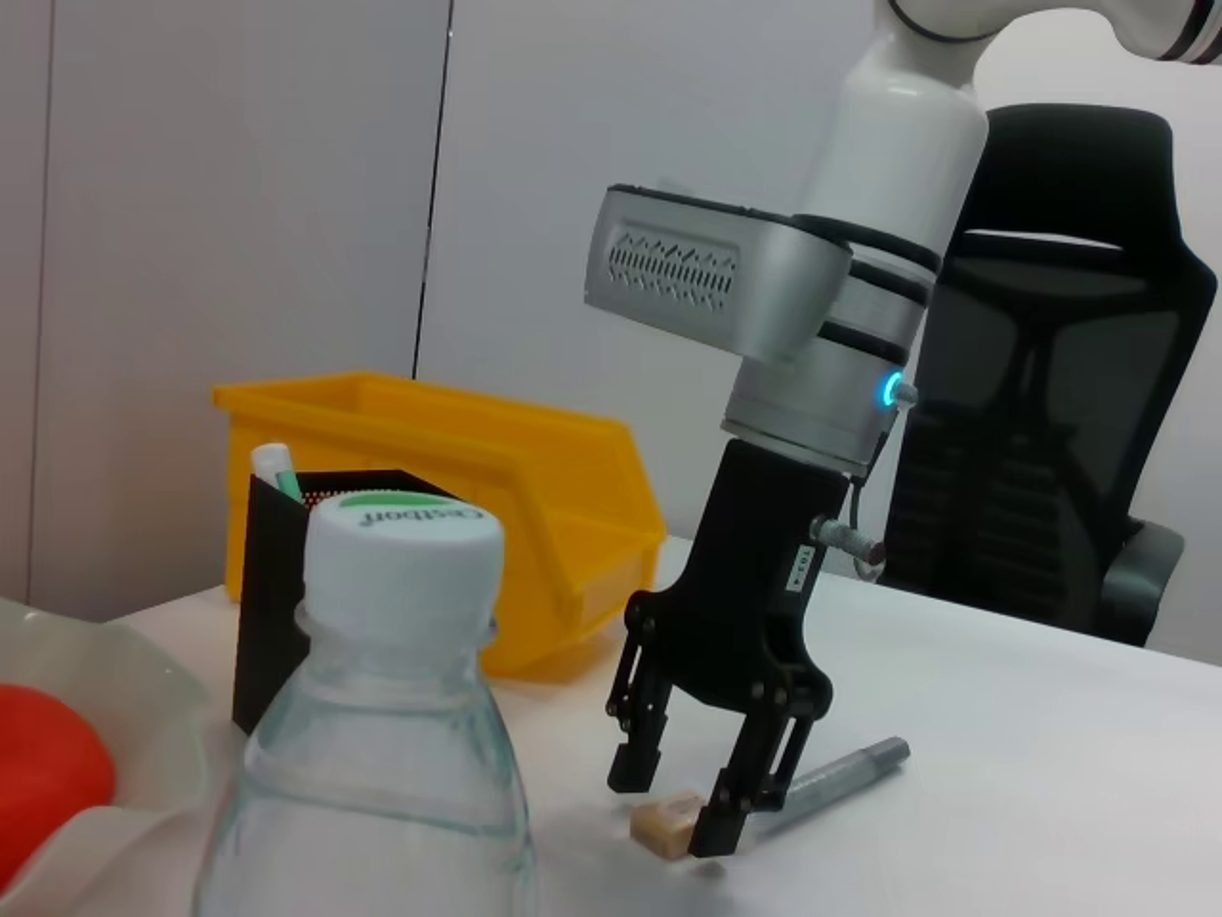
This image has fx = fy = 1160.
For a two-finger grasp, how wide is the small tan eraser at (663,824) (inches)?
1.0in
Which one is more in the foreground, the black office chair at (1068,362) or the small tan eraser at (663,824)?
the small tan eraser
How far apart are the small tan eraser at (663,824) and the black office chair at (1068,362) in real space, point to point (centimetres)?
148.0cm
